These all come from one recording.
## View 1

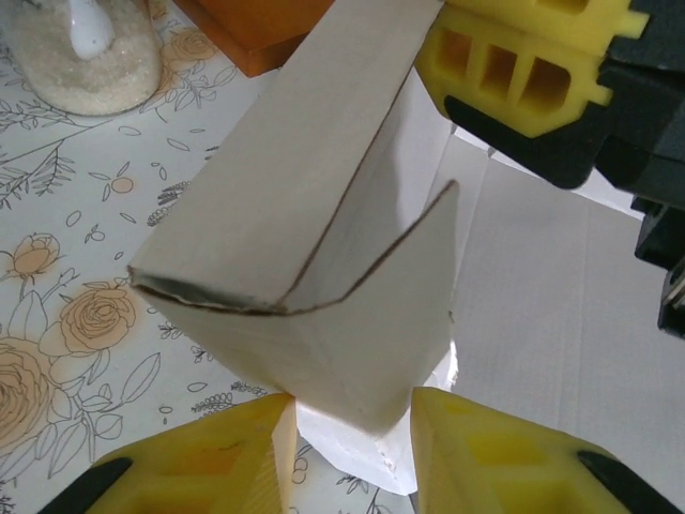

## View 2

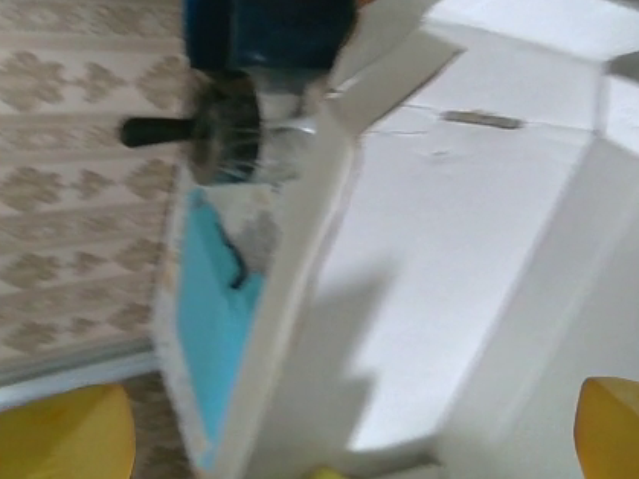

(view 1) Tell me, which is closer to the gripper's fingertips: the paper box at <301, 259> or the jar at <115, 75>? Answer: paper box
